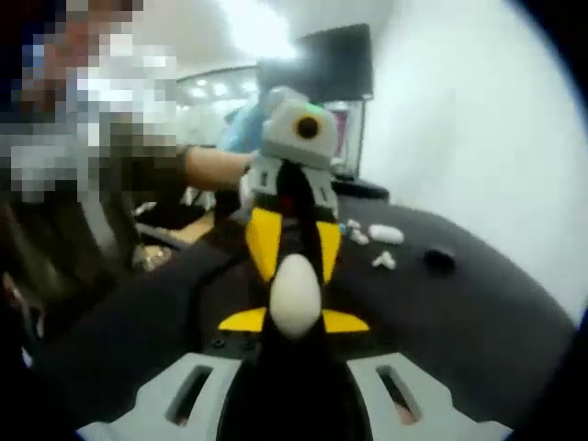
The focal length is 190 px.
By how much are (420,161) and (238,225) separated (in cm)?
102.7

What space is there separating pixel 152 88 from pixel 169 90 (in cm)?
40.9

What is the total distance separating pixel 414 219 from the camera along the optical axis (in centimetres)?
51.2

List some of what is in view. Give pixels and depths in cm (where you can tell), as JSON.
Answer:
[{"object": "monitor", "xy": [317, 64], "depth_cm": 65.0}, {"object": "loose white earphone", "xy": [383, 261], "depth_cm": 22.2}, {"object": "white egg-shaped charging case", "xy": [295, 296], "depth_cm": 9.8}, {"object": "black table", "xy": [478, 312]}]

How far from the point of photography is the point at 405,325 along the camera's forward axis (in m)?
0.123

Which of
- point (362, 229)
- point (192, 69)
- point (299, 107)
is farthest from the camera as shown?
point (192, 69)

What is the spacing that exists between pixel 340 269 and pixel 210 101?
290.0 centimetres

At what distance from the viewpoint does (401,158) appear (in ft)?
3.726

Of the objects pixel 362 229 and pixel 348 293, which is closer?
pixel 348 293

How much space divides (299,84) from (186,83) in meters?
2.507

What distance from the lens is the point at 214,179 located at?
0.318m

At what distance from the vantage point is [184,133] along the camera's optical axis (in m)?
2.275

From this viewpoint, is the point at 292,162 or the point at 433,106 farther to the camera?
the point at 433,106

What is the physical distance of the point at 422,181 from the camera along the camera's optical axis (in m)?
0.861

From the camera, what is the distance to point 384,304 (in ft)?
0.492

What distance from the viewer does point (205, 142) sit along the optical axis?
93.05 inches

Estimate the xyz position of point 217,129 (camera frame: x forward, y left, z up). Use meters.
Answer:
(2.330, 1.067, 1.282)

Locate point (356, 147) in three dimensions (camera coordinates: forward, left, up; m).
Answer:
(2.236, -0.789, 0.932)
